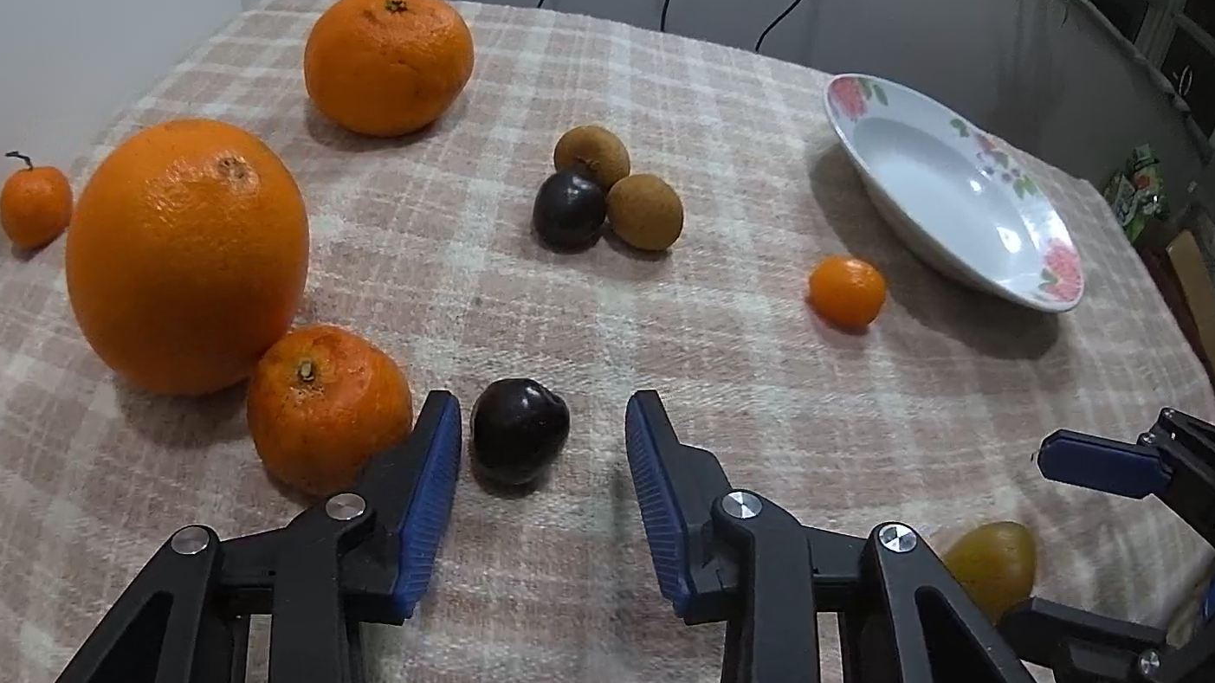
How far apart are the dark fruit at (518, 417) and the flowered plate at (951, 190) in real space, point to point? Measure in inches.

11.1 inches.

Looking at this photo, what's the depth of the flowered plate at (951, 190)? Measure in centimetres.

23.8 centimetres.

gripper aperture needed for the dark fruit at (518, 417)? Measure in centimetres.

2.1 centimetres.

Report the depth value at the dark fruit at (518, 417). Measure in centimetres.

11.2 centimetres.

